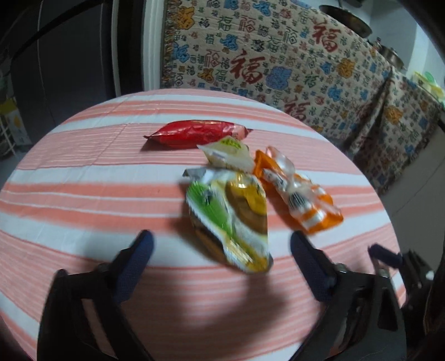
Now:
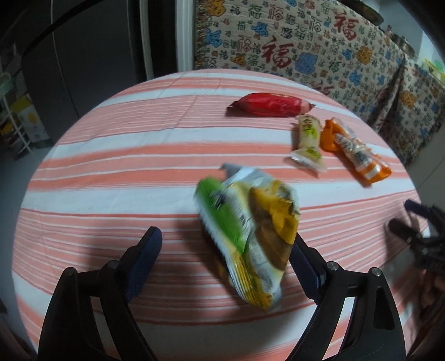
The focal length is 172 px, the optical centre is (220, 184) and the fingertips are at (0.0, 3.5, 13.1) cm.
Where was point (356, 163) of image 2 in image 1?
[291, 207]
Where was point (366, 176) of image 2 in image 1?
[303, 225]
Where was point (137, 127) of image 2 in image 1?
[68, 161]
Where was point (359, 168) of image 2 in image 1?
[294, 214]
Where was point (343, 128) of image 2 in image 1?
[277, 161]
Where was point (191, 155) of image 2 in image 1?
[94, 197]
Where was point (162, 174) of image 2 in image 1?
[69, 215]
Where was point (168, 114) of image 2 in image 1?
[93, 148]
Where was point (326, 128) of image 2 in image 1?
[255, 162]
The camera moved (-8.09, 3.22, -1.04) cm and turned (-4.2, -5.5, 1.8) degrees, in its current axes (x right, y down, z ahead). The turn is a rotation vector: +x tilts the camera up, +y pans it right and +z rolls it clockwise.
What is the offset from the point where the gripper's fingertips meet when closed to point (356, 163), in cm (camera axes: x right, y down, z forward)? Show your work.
Same point in image 1: (291, 207)
Lens distortion: too large to triangulate
Estimated depth: about 15.6 cm
Right of the camera: about 16.2 cm
Down from the camera: about -2.5 cm
From the fingertips = (right, down, depth) - fingertips = (16.2, -2.5, 15.6) - (0.0, 3.5, 13.1) = (16.2, -6.0, 2.5) cm
Between the fingers? no
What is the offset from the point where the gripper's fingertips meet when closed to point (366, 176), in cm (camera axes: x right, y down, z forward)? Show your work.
Same point in image 1: (303, 225)
Lens distortion: too large to triangulate
Estimated depth: about 15.0 cm
Right of the camera: about 17.3 cm
Down from the camera: about -0.9 cm
From the fingertips = (right, down, depth) - fingertips = (17.3, -0.9, 15.0) - (0.0, 3.5, 13.1) = (17.3, -4.4, 1.9) cm
Between the fingers? no
